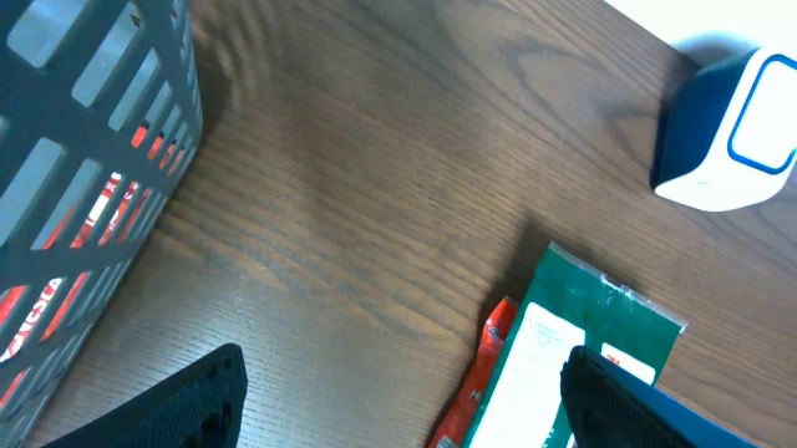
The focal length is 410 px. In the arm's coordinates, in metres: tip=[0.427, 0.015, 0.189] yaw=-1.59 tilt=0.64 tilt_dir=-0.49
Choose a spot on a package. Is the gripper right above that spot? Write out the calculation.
Package: pixel (579, 310)
Spot straight below the gripper: (310, 300)
Error right in the image ≈ 0.185 m
Error up in the image ≈ -0.007 m
Image right, in the arm's axes = (cos(yaw), sin(yaw)) = (cos(-1.59), sin(-1.59)) = (-0.019, -1.000)
Image up, in the arm's axes = (-sin(yaw), cos(yaw)) = (1.000, -0.019)
Move = error right × image right + error up × image up = 0.185 × (-0.019, -1.000) + (-0.007) × (1.000, -0.019) = (-0.011, -0.185) m
Target = tip + move = (0.427, 0.015) + (-0.011, -0.185) = (0.416, -0.170) m
Distance to move = √((-0.011)² + (-0.185)²) = 0.185 m
Lined up (within 0.02 m)? 0.185 ≥ 0.02, so no
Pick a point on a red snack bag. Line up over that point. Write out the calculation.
Red snack bag: pixel (475, 387)
Spot straight below the gripper: (310, 300)
Error right in the image ≈ 0.115 m
Error up in the image ≈ -0.063 m
Image right, in the arm's axes = (cos(yaw), sin(yaw)) = (cos(-1.59), sin(-1.59)) = (-0.019, -1.000)
Image up, in the arm's axes = (-sin(yaw), cos(yaw)) = (1.000, -0.019)
Move = error right × image right + error up × image up = 0.115 × (-0.019, -1.000) + (-0.063) × (1.000, -0.019) = (-0.065, -0.114) m
Target = tip + move = (0.427, 0.015) + (-0.065, -0.114) = (0.362, -0.099) m
Distance to move = √((-0.065)² + (-0.114)²) = 0.131 m
Lined up already (within 0.02 m)? 0.131 ≥ 0.02, so no
